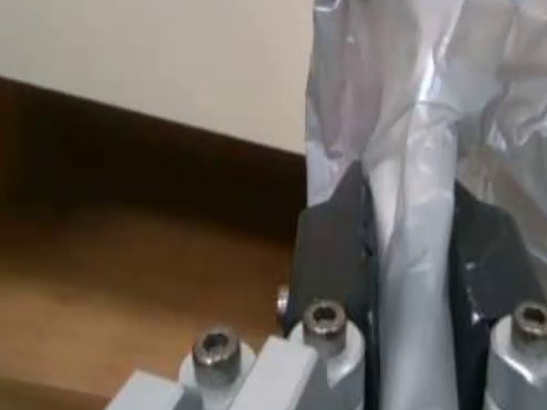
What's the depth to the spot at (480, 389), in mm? approximately 95mm
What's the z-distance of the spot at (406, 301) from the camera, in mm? approximately 108mm
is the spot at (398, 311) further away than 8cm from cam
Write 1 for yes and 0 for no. 1
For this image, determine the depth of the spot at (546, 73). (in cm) approximately 13.8cm
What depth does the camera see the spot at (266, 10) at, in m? approximately 0.300m
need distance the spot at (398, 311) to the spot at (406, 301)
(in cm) approximately 0.2cm
